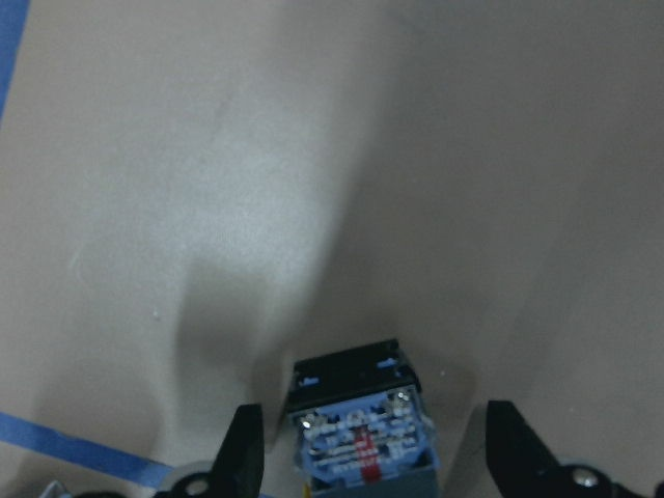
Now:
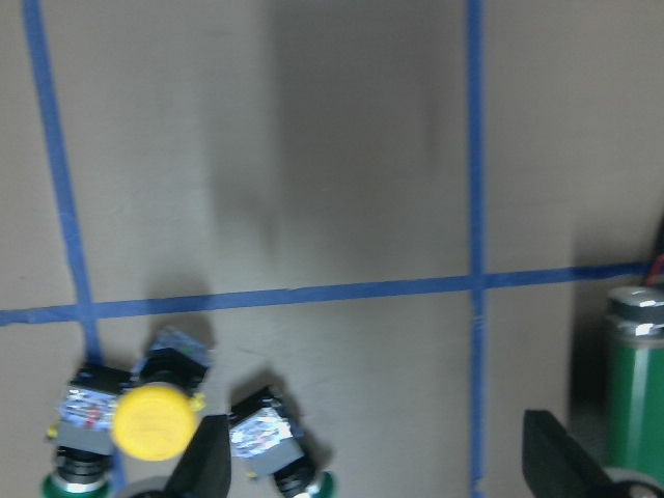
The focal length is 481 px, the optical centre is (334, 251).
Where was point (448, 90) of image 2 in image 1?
out of view
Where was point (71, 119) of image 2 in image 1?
[52, 54]
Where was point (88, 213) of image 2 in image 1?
[12, 234]
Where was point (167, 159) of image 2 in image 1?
[200, 202]
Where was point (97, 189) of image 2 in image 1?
[46, 199]
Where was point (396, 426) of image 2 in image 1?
out of view
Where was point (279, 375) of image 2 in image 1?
out of view
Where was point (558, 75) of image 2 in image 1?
out of view
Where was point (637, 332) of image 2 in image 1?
out of view
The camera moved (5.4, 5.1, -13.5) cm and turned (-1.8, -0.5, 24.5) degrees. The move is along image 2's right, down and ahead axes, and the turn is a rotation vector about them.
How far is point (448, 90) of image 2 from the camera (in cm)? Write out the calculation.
Match in image 1: out of view, so can't triangulate
Estimated depth ≈ 28.3 cm
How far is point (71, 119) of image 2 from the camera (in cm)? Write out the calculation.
Match in image 1: (52, 54)
Lens distortion: small
Corrected for the turn = (52, 54) rotated by (1.8, 0.5, -24.5) degrees = (-5, 173)
Parallax in x = -5 - 71 = -76 px
Pixels from centre = -5 - 334 = -339 px
Depth = (focal length × move right - pixels from centre × move ahead) / parallax = (481 × 5.4 - (-339) × (-13.5)) / (-76) = (2597.4 - 4576.5) / (-76) = -1979.1 / (-76) = 26.0 cm
